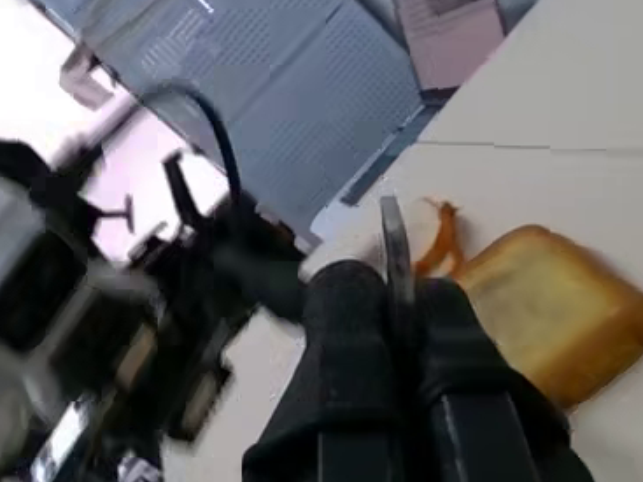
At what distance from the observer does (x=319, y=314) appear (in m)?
0.084

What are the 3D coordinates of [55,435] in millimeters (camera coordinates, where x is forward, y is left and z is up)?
(228, 89, -65)

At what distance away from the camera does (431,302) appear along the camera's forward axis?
8.8 centimetres

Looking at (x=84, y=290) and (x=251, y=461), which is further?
(x=84, y=290)

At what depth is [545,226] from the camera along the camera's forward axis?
41.6 cm

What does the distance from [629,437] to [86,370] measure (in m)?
0.202

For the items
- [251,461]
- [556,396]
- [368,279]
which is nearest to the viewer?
[251,461]

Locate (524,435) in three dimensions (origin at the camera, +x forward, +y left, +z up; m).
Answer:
(0.064, -0.019, -0.018)

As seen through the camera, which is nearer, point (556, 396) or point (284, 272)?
point (284, 272)

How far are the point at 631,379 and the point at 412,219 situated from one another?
9.41 inches

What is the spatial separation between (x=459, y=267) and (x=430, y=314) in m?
0.358

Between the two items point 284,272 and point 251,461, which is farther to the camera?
point 284,272

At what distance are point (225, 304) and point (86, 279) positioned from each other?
0.049 metres

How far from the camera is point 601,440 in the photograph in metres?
0.274

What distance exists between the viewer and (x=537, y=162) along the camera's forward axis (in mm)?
485

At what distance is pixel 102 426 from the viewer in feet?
0.729

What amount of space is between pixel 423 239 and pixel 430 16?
0.754m

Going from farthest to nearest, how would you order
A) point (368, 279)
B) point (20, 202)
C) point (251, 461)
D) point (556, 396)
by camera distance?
point (556, 396)
point (20, 202)
point (368, 279)
point (251, 461)

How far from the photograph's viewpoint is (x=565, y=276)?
33.2 cm

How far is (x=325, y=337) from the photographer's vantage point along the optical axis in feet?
0.253

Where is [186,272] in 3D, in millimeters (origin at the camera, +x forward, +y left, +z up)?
(263, 51, -12)

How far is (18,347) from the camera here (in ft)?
0.694

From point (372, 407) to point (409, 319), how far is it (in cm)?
2.3
